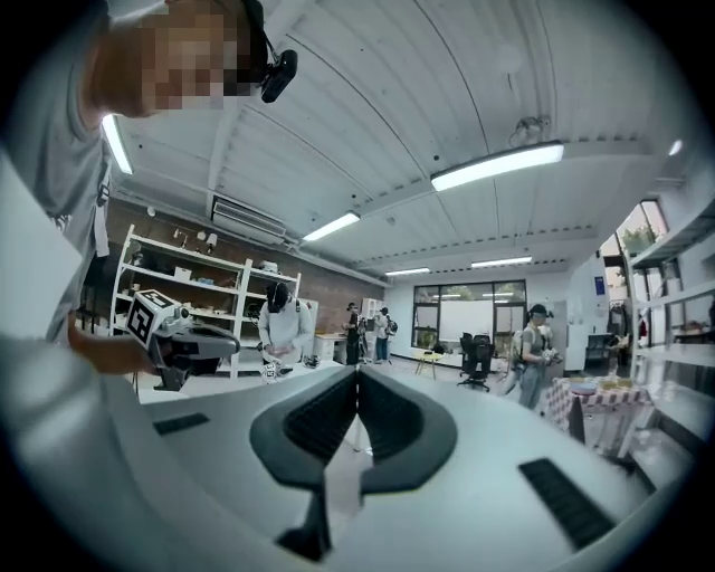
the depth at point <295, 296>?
Approximately 3.11 metres.
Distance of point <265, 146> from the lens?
Approximately 1.38 metres.
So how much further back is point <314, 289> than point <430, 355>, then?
Approximately 1.53 metres.
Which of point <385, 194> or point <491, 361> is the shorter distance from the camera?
Point <385, 194>.
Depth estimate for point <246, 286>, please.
Approximately 2.48 metres.
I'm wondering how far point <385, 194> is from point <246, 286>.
Approximately 2.49 metres.
